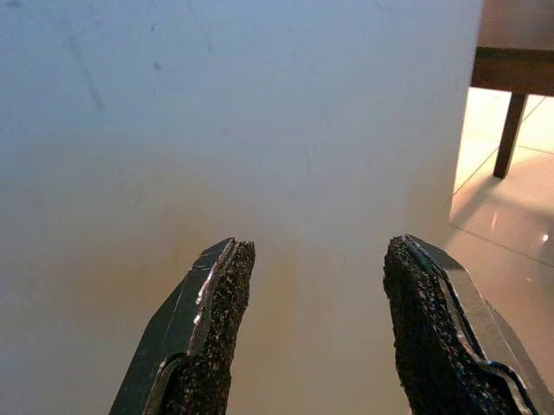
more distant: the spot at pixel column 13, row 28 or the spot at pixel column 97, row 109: spot at pixel column 97, row 109
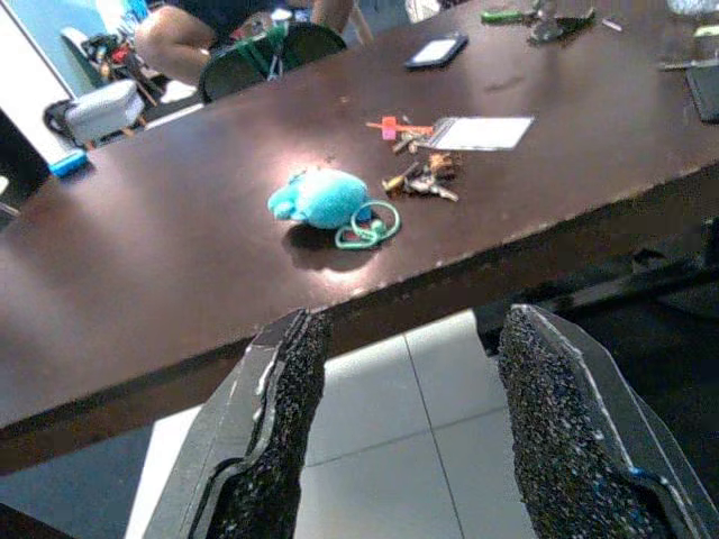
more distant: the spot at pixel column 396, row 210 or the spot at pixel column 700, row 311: spot at pixel column 700, row 311
